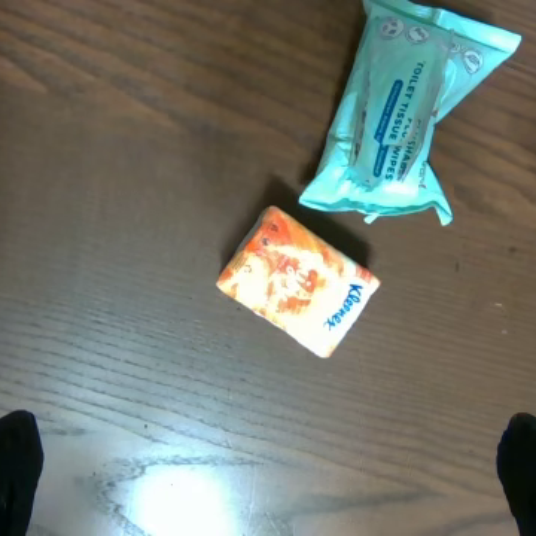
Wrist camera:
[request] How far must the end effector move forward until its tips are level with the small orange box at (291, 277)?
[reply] Roughly 0.16 metres.
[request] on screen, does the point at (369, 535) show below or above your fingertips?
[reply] Below.
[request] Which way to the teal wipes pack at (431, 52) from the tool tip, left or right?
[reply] right
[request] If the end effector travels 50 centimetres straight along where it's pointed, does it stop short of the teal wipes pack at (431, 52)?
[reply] Nope.
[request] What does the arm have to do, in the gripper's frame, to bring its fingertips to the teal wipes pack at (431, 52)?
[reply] 0.08 metres right / 0.06 metres up / 0.20 metres forward.
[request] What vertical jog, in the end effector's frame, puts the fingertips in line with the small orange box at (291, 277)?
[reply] 0.04 metres down.
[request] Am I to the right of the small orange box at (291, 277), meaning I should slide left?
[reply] Nope.
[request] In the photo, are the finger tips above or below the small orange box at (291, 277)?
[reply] Below.
